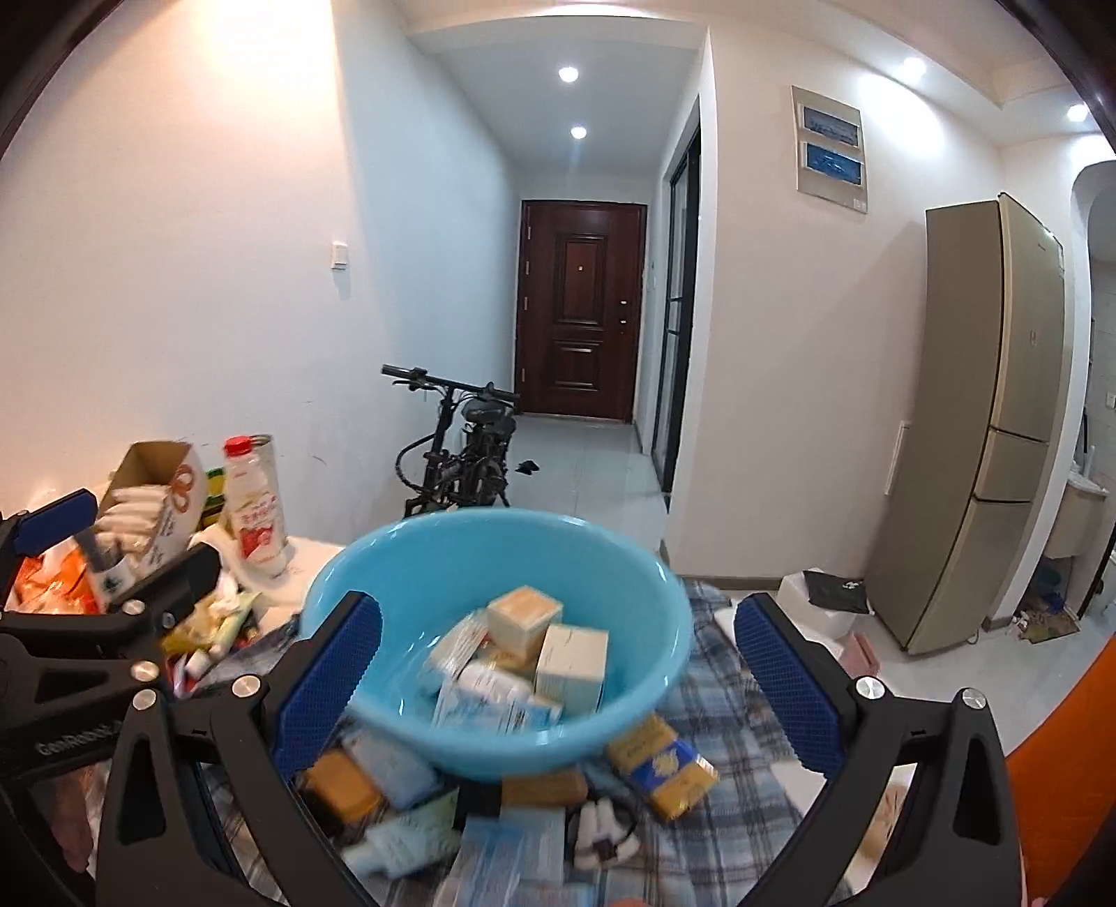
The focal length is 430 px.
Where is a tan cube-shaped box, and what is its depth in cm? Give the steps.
Location: (523, 614)
Opposite edges: (488, 604), (543, 636)
Span in the image = sqrt((543 - 488)^2 + (636 - 604)^2) = 64 px
True span: about 5.7 cm
Depth = focal length * true span / span in the image = 430 * 5.7 / 64 = 38.3 cm
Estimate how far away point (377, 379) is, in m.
1.585
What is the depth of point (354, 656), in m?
0.090
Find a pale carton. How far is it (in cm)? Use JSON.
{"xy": [572, 661], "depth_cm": 32.5}
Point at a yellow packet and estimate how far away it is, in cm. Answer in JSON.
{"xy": [663, 767], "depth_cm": 26.3}
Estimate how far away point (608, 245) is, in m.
3.556
